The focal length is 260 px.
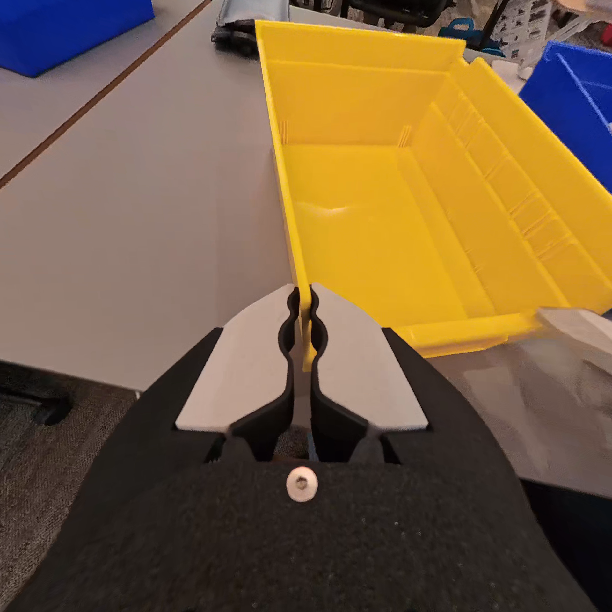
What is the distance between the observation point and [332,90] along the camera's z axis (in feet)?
0.885

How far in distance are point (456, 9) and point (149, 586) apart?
4.487 meters

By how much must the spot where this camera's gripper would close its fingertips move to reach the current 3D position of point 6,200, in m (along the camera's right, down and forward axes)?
(-0.276, -0.087, 0.094)

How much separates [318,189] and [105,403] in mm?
877

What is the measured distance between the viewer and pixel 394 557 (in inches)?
1.60

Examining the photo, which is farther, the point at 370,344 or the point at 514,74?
the point at 514,74

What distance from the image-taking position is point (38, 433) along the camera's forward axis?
0.709 meters

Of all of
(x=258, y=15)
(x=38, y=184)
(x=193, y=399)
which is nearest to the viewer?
(x=193, y=399)

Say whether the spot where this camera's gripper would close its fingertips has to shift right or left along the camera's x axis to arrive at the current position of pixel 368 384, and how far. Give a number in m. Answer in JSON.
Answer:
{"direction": "right", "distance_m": 0.019}

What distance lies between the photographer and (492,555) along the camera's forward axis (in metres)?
0.041

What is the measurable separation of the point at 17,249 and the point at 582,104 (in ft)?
1.710

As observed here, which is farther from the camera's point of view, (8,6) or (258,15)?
(258,15)

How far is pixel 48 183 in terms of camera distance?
0.250 m

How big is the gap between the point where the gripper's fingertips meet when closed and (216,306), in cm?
10.0

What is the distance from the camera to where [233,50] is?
0.413m

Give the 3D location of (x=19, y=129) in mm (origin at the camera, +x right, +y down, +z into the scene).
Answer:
(-326, -201, 292)

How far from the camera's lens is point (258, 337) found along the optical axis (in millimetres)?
90

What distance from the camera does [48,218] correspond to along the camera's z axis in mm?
233

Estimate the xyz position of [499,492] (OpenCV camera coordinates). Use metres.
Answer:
(0.039, 0.037, 0.051)

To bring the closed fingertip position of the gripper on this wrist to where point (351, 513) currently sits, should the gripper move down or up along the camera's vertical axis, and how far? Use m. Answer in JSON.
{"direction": "down", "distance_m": 0.046}

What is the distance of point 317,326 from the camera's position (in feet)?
0.322

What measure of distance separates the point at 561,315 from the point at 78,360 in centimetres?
31.8

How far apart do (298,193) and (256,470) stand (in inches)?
10.74

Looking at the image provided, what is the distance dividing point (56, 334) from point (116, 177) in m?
0.170

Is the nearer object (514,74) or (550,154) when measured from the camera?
(550,154)

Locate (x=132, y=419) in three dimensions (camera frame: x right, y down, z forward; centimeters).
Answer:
(-4.4, 2.8, 6.4)

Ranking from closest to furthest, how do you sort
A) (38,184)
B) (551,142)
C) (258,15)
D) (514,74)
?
(551,142) < (38,184) < (258,15) < (514,74)
